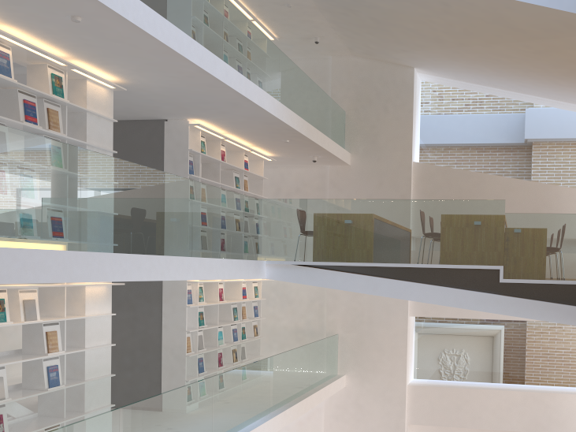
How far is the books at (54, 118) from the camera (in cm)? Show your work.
Endpoints: (53, 109), (54, 131)
Actual size ≈ 20.7 cm
Size in the image = √((54 − 53)² + (131 − 109)²) = 22 px
Focal length ≈ 700 px
Depth = focal length × actual size ÷ size in the image = 700 × 20.7 ÷ 22 = 658.6 cm
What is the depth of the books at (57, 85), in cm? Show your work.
Endpoints: (56, 73), (58, 96)
Actual size ≈ 21.5 cm
Size in the image = √((58 − 56)² + (96 − 73)²) = 23 px
Depth = focal length × actual size ÷ size in the image = 700 × 21.5 ÷ 23 = 654.3 cm
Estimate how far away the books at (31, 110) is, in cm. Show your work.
Endpoints: (23, 99), (37, 124)
Actual size ≈ 26.0 cm
Size in the image = √((37 − 23)² + (124 − 99)²) = 29 px
Depth = focal length × actual size ÷ size in the image = 700 × 26.0 ÷ 29 = 627.6 cm
